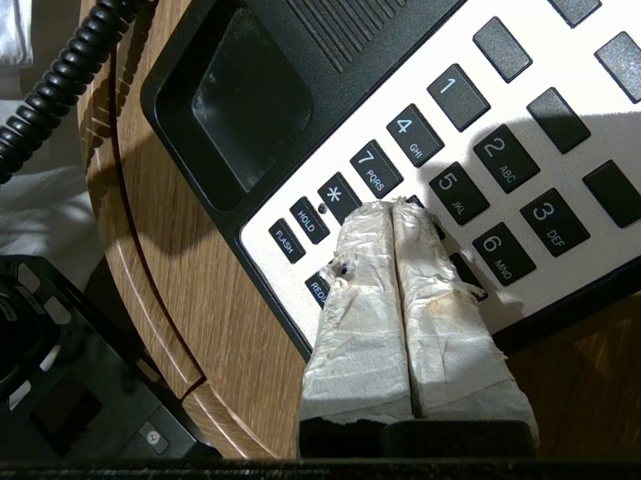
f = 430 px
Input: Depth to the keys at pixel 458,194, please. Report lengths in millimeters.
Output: About 111 millimeters from the camera.
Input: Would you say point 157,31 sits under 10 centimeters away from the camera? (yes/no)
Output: No.
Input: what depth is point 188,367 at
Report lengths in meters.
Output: Maybe 0.208 meters.
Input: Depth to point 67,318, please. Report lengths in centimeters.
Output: I'd say 40.7 centimeters.
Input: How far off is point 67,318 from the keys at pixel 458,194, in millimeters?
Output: Approximately 406 millimeters.
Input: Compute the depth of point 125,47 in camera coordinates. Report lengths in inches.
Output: It's 8.3 inches away.
